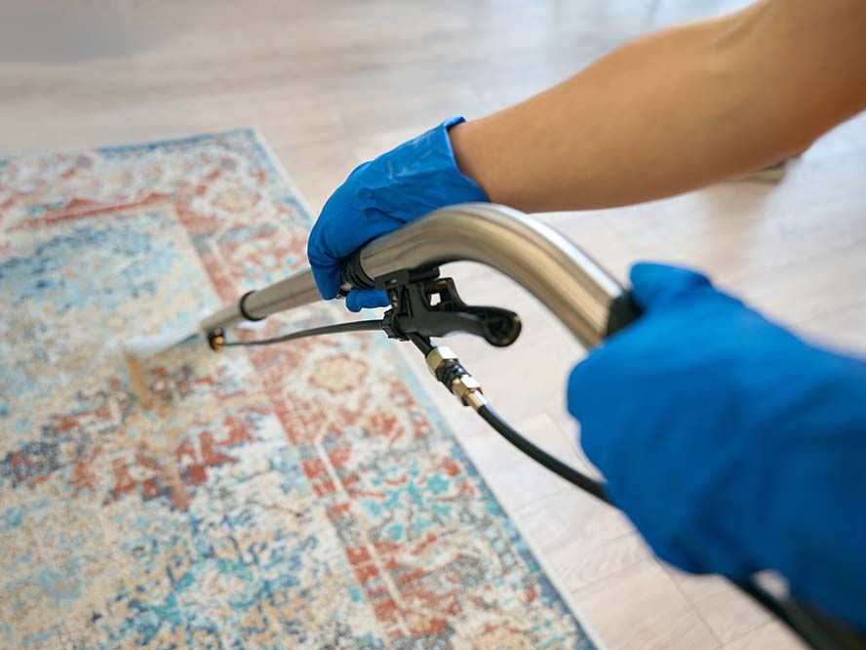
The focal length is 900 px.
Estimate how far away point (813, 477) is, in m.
0.322
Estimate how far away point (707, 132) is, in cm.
57.3
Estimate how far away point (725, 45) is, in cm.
56.5
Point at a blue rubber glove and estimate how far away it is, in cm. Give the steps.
Location: (385, 205)
Endpoints: (314, 274), (462, 119)
Span in pixels = √((462 - 314)² + (274 - 119)²) = 214 px
Physical span ≈ 16.2 cm
Distance = focal length × physical span / span in pixels = 900 × 16.2 / 214 = 68.1 cm
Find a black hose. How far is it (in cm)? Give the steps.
Location: (542, 456)
Endpoints: (476, 410), (610, 503)
Span in pixels = √((610 - 476)² + (503 - 410)²) = 163 px
Physical span ≈ 10.2 cm
Distance = focal length × physical span / span in pixels = 900 × 10.2 / 163 = 56.3 cm
